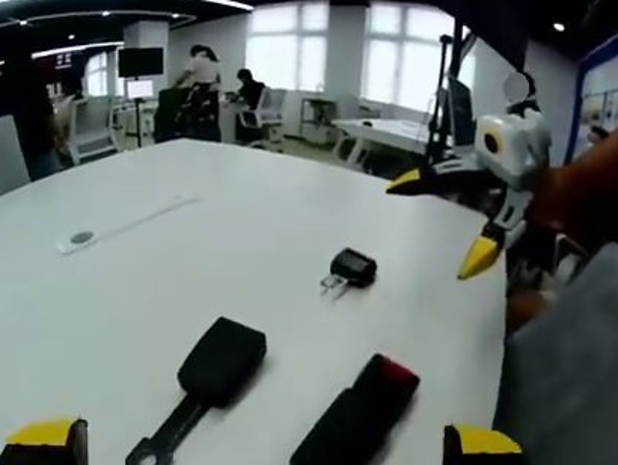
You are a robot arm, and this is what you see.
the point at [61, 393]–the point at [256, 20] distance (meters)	6.04
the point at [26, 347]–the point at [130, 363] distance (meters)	0.12
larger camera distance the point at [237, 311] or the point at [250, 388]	point at [237, 311]
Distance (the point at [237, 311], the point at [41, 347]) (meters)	0.21
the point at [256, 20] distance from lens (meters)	4.73
